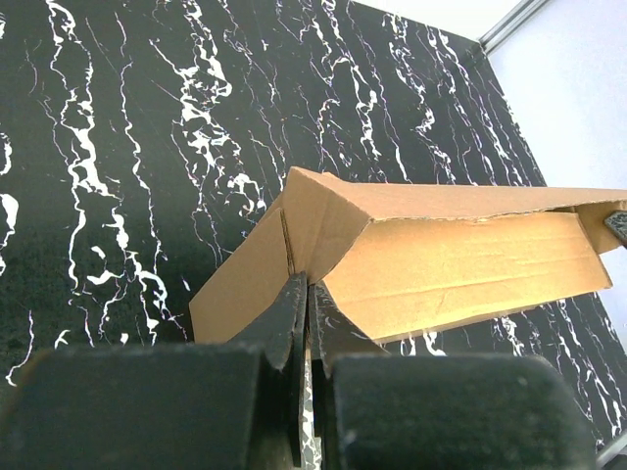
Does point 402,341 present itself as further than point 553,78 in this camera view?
No

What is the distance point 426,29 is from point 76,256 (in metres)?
0.66

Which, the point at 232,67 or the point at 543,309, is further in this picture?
the point at 543,309

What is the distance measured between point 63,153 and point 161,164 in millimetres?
73

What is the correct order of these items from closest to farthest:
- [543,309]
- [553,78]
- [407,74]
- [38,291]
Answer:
[38,291]
[543,309]
[407,74]
[553,78]

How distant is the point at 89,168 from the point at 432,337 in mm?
367

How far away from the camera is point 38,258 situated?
0.27 m

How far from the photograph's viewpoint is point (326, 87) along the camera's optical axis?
0.48m

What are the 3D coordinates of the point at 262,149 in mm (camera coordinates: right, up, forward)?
(-55, 93, 396)

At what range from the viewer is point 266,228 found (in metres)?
0.17

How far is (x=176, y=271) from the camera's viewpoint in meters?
0.31

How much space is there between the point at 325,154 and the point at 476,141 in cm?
30.9

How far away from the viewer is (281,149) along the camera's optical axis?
409 mm

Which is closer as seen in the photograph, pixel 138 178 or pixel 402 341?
pixel 138 178

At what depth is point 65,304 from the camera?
0.26 meters

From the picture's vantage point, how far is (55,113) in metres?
0.31

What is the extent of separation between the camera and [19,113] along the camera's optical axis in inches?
11.57

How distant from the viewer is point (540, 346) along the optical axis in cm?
50.2

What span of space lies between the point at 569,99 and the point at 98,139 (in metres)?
0.77

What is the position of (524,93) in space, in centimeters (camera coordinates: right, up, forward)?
(42.2, 29.2, 76.1)

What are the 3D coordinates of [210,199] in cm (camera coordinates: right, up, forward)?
(-9.5, 3.6, 34.7)

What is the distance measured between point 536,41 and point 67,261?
2.828 ft

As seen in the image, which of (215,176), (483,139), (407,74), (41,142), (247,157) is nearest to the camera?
(41,142)
